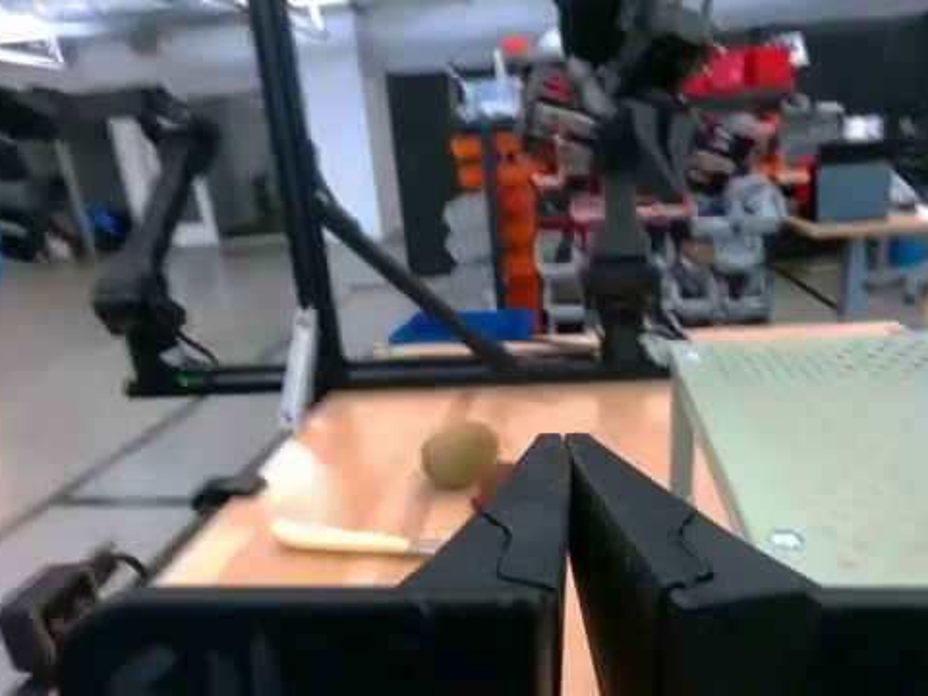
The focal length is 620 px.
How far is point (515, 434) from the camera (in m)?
0.629
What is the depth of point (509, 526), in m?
0.070
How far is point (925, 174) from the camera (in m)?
2.673
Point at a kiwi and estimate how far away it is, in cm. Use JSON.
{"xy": [461, 451], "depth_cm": 52.6}
